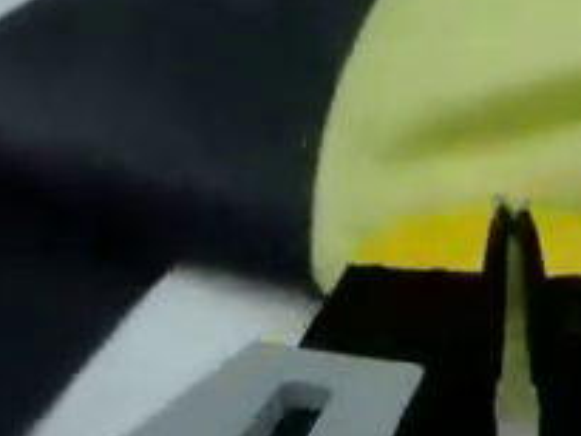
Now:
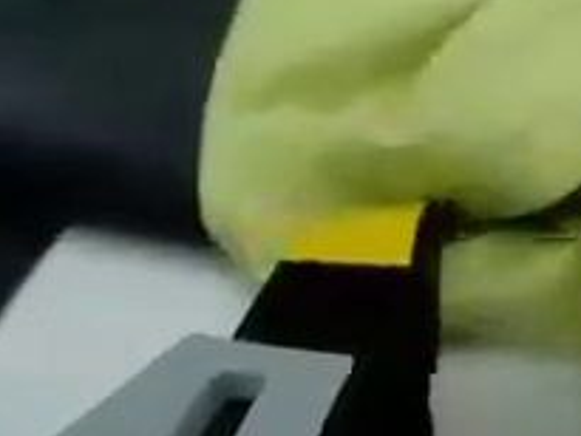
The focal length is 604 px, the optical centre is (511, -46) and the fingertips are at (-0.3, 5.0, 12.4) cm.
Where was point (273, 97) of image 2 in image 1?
[389, 151]
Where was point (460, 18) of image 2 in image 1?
out of view
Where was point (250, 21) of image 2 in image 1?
[367, 66]
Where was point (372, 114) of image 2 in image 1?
[490, 178]
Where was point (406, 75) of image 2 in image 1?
[526, 139]
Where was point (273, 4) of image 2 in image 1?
[392, 49]
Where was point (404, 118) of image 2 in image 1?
[522, 185]
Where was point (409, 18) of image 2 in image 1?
[532, 78]
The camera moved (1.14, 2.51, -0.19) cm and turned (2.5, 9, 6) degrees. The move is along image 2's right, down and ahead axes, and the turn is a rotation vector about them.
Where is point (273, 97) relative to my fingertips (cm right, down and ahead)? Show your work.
Match in image 1: (389, 151)
Lens distortion: significant, but it mostly cancels in the depth
With the camera's turn undone = (389, 151) rotated by (-2.5, -9, -6) degrees = (308, 208)
Parallax in y = 208 − 97 = 111 px
Pixels from centre = 208 − (-46) = 254 px
Depth = (focal length × move down − pixels from centre × move ahead) ÷ parallax = (604 × 2.51 − 254 × (-0.19)) ÷ 111 = (1516.04 − (-48.26)) ÷ 111 = 1564.3 ÷ 111 = 14.1 cm
Right of the camera ≈ -6.0 cm
Down from the camera ≈ 3.6 cm
From the fingertips = (right, down, depth) − fingertips = (-6.0, 3.6, 14.1) − (-0.3, 5.0, 12.4) = (-5.7, -1.4, 1.7) cm
Would closing now pinch that exact spot? no
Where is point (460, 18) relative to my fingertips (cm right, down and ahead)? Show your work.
Match in image 1: out of view, so can't triangulate
Estimated depth ≈ 17.3 cm
Right of the camera = (x − centre x) × depth ÷ focal length = (460 − 511) × 17.3 ÷ 604 = -1.5 cm
Down from the camera = (y − centre y) × depth ÷ focal length = (18 − (-46)) × 17.3 ÷ 604 = 1.8 cm
From the fingertips = (right, down, depth) − fingertips = (-1.5, 1.8, 17.3) − (-0.3, 5.0, 12.4) = (-1.2, -3.2, 4.9) cm
Would closing now pinch that exact spot? no
